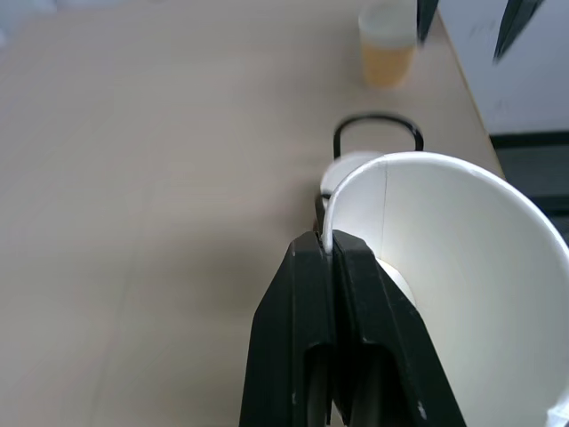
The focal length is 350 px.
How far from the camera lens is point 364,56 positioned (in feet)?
1.400

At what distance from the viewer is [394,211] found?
0.118 m

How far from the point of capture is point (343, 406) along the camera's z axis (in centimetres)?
6.8

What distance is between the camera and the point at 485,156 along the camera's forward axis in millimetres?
379

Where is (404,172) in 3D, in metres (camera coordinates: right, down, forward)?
(0.035, -0.013, 0.103)

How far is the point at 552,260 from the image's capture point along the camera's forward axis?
87 mm

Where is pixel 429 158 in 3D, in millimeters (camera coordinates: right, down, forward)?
(41, -16, 98)

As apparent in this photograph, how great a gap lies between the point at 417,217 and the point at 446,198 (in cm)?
1.5

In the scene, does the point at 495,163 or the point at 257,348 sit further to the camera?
the point at 495,163

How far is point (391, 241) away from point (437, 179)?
41 mm

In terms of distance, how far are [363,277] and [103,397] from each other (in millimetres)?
334

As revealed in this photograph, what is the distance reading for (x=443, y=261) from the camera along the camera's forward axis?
5.01 inches

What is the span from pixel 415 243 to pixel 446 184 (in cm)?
3.6

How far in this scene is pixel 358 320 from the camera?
0.060 meters

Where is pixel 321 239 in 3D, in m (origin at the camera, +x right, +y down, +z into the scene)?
(0.009, 0.006, 0.086)

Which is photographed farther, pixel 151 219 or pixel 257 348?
pixel 151 219

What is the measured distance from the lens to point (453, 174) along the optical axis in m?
0.099

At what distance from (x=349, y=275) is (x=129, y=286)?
1.108ft

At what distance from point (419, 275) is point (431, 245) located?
0.80 inches

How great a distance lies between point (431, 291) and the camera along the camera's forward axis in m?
0.138
